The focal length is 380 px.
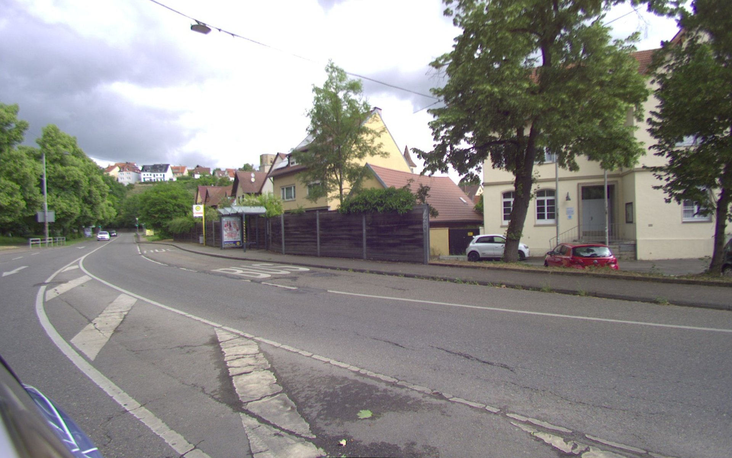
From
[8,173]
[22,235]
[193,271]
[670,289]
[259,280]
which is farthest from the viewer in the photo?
[22,235]

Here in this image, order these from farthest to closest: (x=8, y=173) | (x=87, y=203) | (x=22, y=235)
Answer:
(x=22, y=235), (x=87, y=203), (x=8, y=173)

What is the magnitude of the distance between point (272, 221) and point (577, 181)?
60.0ft

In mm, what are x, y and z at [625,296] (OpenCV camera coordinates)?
(5181, 1310, 7428)

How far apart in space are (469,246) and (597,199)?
8.37 meters

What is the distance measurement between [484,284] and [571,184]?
55.5ft

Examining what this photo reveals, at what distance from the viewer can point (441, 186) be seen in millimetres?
36382

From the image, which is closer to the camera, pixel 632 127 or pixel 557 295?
pixel 557 295

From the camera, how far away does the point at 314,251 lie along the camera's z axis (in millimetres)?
17787

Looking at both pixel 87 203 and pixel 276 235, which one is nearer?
pixel 276 235

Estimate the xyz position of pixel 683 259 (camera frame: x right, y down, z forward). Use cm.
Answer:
(1590, 152, 1874)

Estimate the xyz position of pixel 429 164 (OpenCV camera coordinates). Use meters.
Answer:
(2.73, -2.42, 15.04)

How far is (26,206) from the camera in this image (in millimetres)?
36061

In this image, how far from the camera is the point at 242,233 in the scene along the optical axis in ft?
88.5

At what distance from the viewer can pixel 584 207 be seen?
23.4 meters

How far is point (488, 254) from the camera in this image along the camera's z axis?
73.4 ft

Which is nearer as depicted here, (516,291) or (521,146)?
(516,291)

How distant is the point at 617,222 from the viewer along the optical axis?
22009 mm

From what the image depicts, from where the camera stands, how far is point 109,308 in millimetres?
7643

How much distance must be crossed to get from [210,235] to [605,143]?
27299 mm

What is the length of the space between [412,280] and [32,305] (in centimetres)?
885

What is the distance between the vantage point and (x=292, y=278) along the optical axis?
12154 mm

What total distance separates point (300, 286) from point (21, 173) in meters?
37.6
